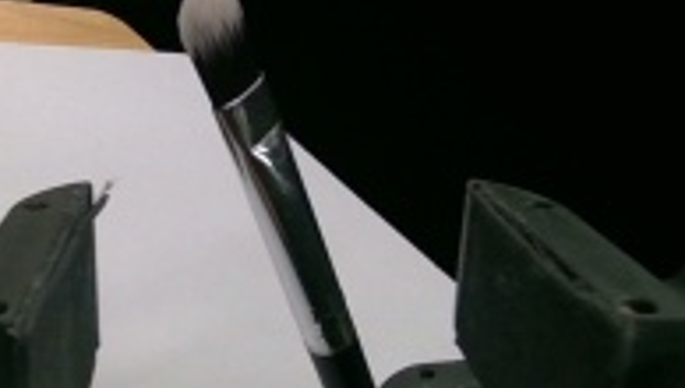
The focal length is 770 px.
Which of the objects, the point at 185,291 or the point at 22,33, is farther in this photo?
the point at 22,33

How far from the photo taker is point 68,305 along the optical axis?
8.1 centimetres

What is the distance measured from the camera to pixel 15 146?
36.2 cm

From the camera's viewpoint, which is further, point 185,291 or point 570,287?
point 185,291

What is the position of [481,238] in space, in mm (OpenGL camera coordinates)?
(16, -5, -98)

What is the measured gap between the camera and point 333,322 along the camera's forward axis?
106 millimetres

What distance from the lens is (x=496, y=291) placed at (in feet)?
0.312

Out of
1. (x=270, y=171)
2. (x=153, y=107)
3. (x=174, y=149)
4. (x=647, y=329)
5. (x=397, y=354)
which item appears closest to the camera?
(x=647, y=329)

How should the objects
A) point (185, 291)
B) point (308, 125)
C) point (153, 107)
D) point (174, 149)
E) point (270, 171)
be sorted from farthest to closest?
1. point (308, 125)
2. point (153, 107)
3. point (174, 149)
4. point (185, 291)
5. point (270, 171)

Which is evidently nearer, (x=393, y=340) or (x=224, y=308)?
(x=224, y=308)

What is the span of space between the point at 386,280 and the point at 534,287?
383 mm

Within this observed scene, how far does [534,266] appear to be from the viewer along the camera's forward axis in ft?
0.283

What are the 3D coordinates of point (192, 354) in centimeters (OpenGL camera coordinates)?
(-6.3, -6.7, -31.5)

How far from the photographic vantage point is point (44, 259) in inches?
3.02

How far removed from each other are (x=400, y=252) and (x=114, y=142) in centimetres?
19.7

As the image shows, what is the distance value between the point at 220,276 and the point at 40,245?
29.6cm

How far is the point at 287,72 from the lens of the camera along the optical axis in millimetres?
1415

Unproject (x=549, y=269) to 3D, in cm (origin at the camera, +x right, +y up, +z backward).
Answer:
(2.1, -0.8, -8.4)

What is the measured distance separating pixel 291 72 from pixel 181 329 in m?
1.120

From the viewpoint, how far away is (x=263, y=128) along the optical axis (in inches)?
3.66

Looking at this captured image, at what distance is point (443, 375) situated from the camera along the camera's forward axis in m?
0.137

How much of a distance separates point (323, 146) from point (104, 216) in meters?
1.039
